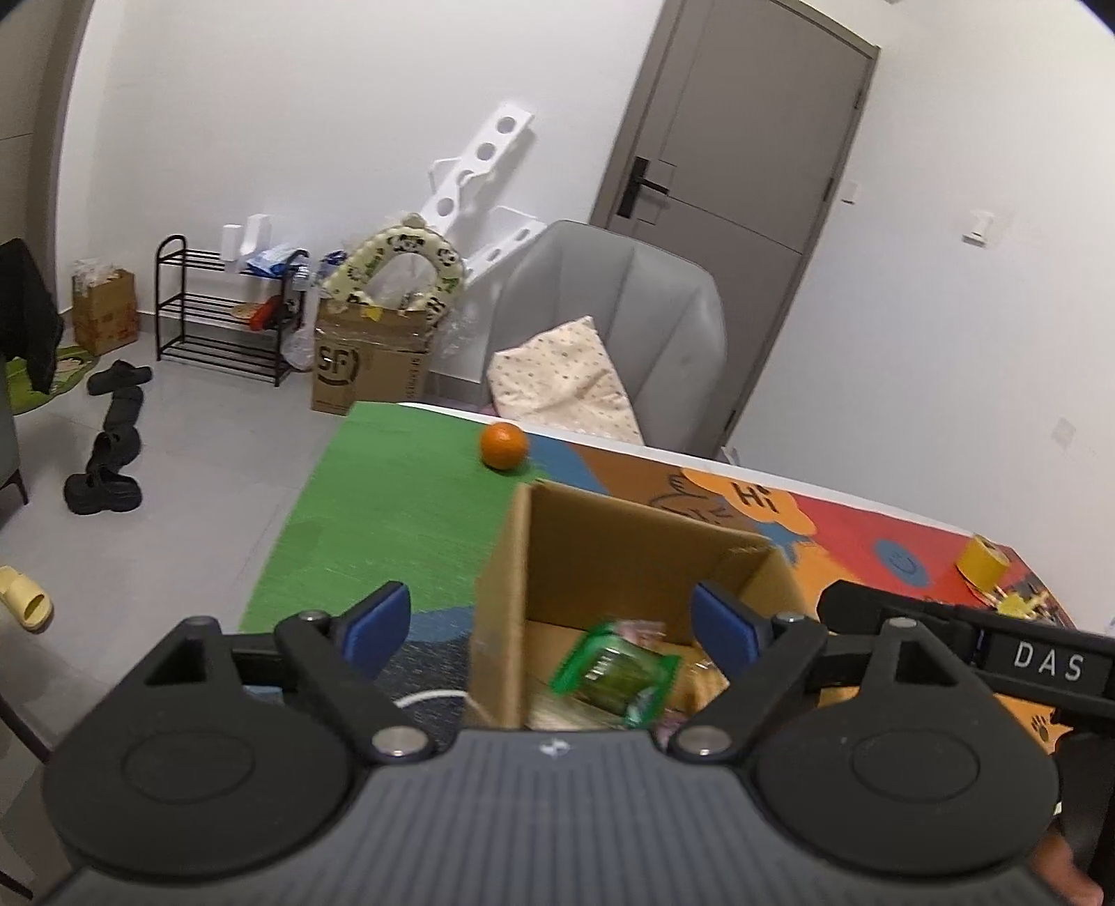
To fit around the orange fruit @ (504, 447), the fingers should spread 1.7 in.
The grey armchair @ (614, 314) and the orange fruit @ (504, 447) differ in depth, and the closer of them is the orange fruit.
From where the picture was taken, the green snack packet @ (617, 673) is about 9.2 in away.
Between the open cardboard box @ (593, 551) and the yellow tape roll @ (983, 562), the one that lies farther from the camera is the yellow tape roll.
